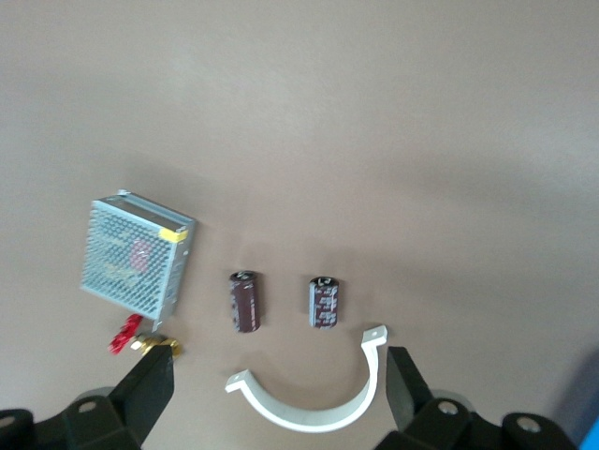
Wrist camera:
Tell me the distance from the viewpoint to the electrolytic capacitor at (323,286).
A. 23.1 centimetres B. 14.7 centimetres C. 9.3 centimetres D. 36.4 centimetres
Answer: D
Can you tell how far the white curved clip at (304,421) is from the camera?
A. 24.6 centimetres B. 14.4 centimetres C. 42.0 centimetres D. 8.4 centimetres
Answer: C
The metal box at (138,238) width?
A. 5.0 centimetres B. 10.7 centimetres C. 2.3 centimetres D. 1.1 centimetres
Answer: B
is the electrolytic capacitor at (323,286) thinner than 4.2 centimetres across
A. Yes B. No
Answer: A
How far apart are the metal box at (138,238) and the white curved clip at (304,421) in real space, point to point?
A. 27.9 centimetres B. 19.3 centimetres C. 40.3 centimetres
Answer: A
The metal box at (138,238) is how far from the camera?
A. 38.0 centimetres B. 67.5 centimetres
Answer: A
